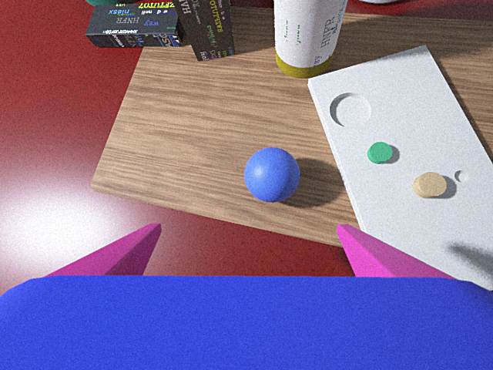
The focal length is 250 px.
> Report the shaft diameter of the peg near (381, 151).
about 1.6 centimeters
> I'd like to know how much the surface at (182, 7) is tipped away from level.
about 90°
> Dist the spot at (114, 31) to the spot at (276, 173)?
about 23.8 centimeters
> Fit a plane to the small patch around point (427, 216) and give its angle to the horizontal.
about 0°
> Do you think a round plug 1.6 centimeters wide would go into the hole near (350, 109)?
yes
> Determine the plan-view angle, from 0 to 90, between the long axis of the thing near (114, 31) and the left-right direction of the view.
about 7°
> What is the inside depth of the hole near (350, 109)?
about 0.6 centimeters
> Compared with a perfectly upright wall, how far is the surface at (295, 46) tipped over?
about 0°
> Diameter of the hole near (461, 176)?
about 1.0 centimeters
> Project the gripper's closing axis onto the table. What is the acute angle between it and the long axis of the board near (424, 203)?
about 76°
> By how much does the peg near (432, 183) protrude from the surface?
about 0.9 centimeters
